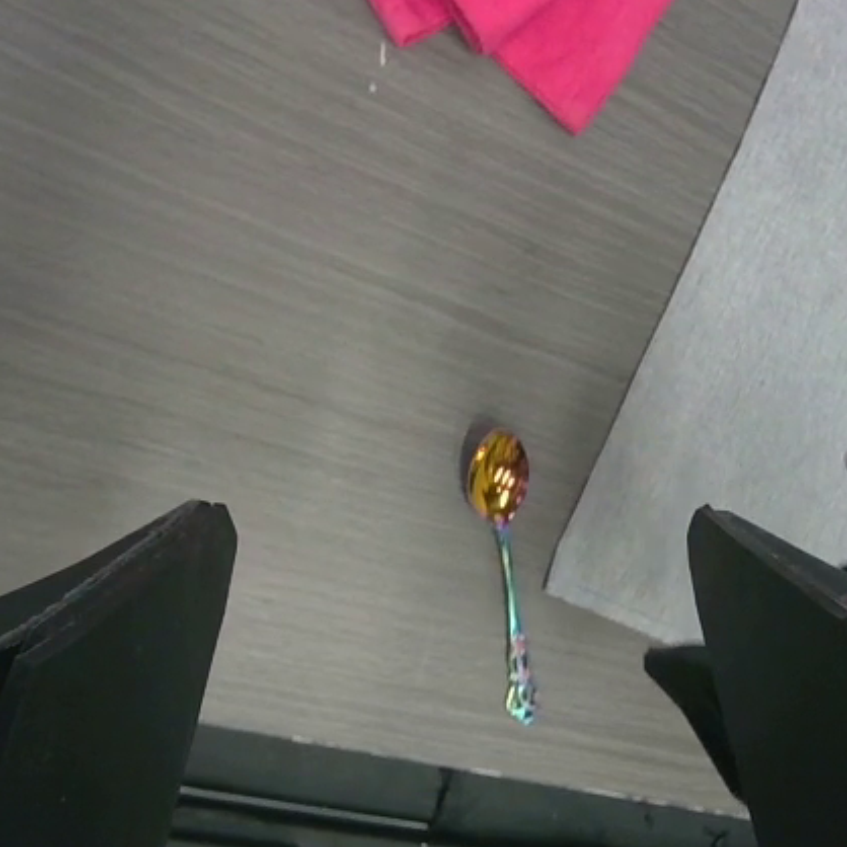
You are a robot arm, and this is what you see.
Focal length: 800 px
**What is the forward (approach-axis) distance from the jaw tips to the cloth at pixel (564, 25)?**
13 in.

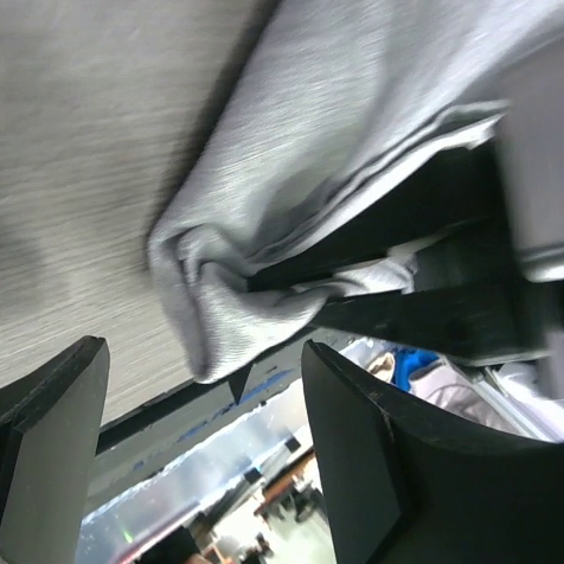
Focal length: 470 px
**What is the forward (approach-axis) distance from the jaw tips to the cloth at pixel (301, 125)?**
2 in.

